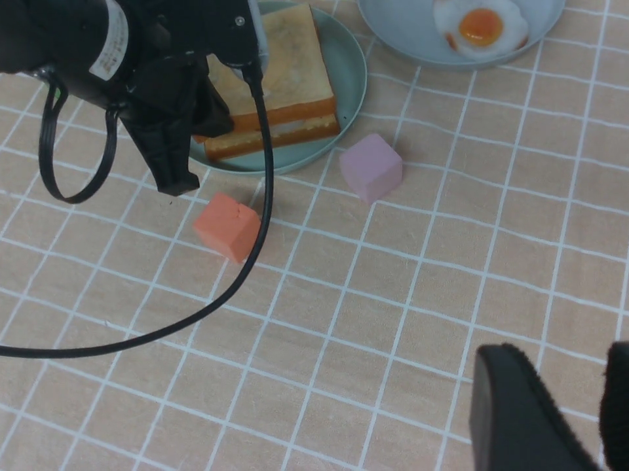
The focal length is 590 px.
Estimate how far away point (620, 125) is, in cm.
48.2
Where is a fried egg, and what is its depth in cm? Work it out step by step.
Location: (483, 25)
Opposite edges: (438, 30), (528, 30)
Size in the image = 528 - 438 = 90 px
Physical size ≈ 7.7 cm
Depth = focal length * physical size / size in the image = 590 * 7.7 / 90 = 50.5 cm
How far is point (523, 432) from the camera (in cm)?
8.3
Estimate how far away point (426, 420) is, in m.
0.399
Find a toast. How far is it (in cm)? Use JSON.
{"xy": [299, 99], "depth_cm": 46.6}
